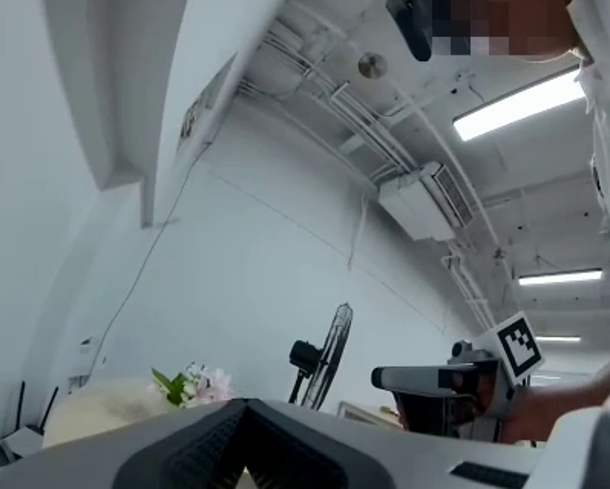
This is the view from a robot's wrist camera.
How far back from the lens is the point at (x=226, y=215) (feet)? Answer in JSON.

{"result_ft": 5.7}

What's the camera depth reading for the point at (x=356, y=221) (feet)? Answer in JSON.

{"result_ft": 8.7}

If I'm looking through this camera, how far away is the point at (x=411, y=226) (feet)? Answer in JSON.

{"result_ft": 9.5}

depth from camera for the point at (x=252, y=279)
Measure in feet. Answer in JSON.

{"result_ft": 5.8}

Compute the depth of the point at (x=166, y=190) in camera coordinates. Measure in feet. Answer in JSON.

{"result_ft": 3.8}

